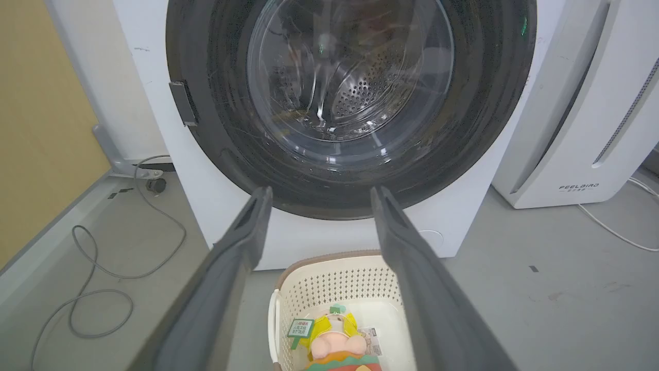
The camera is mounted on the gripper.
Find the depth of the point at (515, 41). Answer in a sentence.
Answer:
The range from the camera to the point at (515, 41) is 12.2 inches.
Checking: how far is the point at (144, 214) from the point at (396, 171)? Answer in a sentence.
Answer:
Measured in 3D, the distance from the point at (144, 214) to the point at (396, 171) is 34.0 inches.
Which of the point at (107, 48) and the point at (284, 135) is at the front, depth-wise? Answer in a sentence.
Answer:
Looking at the point at (107, 48) and the point at (284, 135), what sits nearer the lens is the point at (284, 135).
